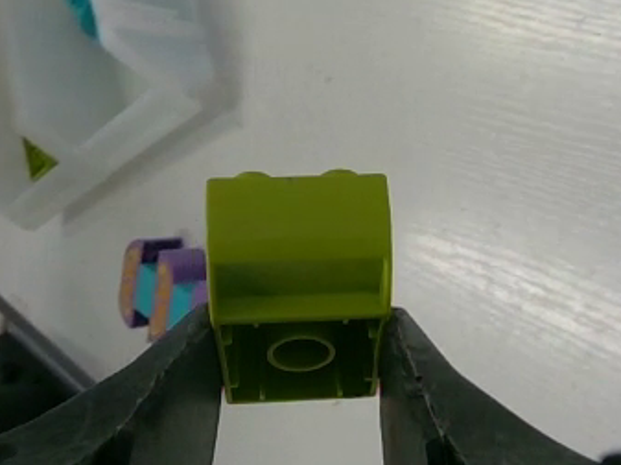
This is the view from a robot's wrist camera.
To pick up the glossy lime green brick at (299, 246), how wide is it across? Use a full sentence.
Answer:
For the glossy lime green brick at (299, 246), the width is 0.032 m.
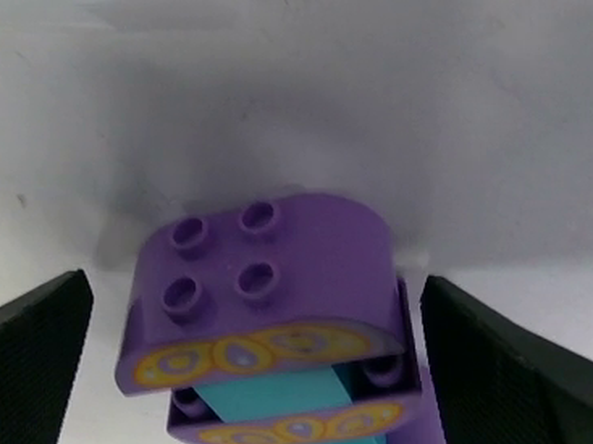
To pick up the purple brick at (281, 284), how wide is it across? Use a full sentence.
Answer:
For the purple brick at (281, 284), the width is 0.034 m.
